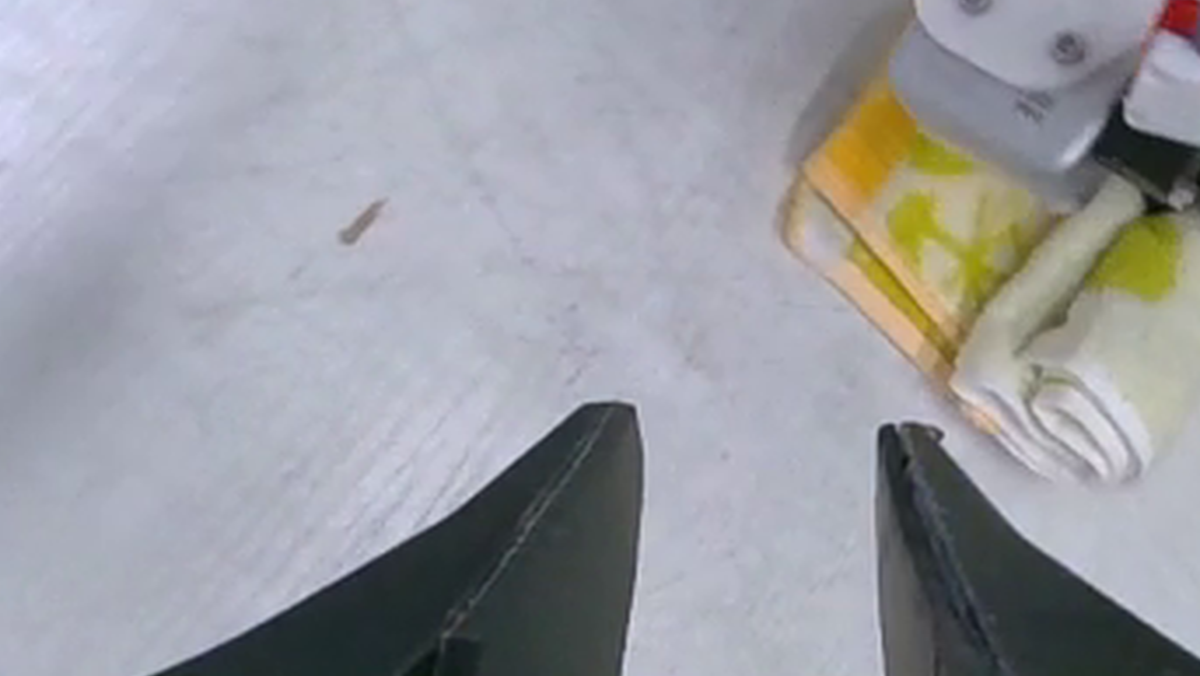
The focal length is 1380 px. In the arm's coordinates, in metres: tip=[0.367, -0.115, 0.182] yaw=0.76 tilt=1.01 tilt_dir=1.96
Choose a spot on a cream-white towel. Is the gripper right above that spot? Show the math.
Cream-white towel: at (1089, 359)
Where the gripper would land: (390, 377)
Error right in the image ≈ 0.164 m
Error up in the image ≈ 0.004 m
Image right, in the arm's axes = (cos(yaw), sin(yaw)) = (cos(0.76), sin(0.76)) = (0.725, 0.689)
Image up, in the arm's axes = (-sin(yaw), cos(yaw)) = (-0.689, 0.725)
Move = error right × image right + error up × image up = 0.164 × (0.725, 0.689) + 0.004 × (-0.689, 0.725) = (0.116, 0.116) m
Goal = tip + move = (0.367, -0.115) + (0.116, 0.116) = (0.483, 0.001) m
Distance to move = √(0.116² + 0.116²) = 0.164 m
Lined up (within 0.02 m)? 0.164 ≥ 0.02, so no
